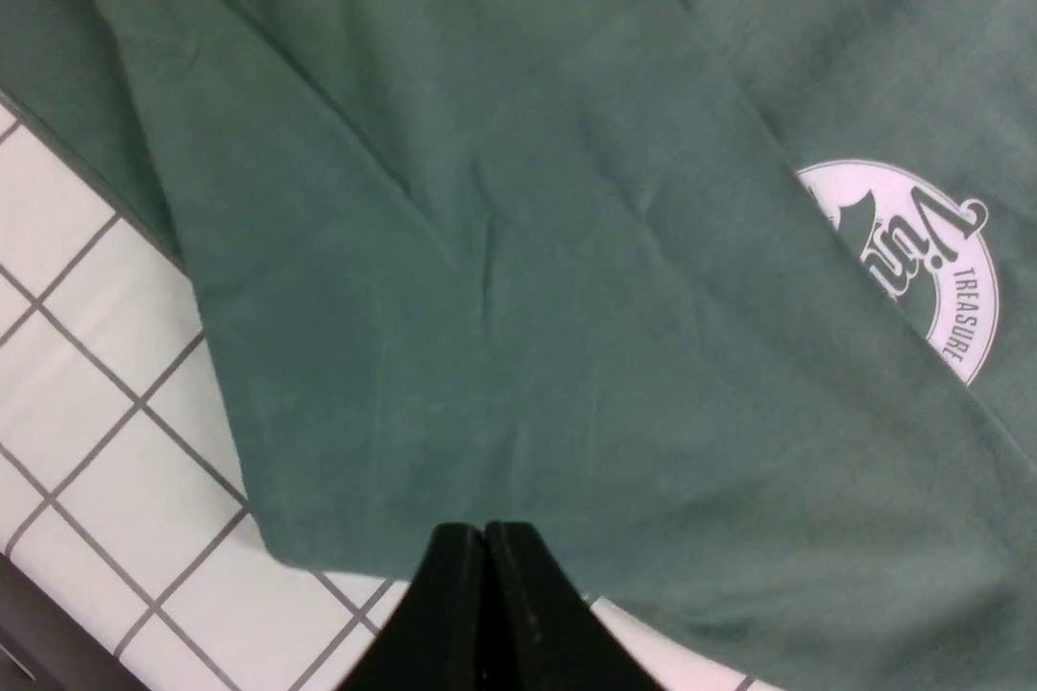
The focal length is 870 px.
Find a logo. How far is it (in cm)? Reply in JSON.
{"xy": [927, 258], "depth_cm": 26.5}
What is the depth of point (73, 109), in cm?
29.0
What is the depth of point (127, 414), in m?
0.281
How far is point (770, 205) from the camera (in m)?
0.268
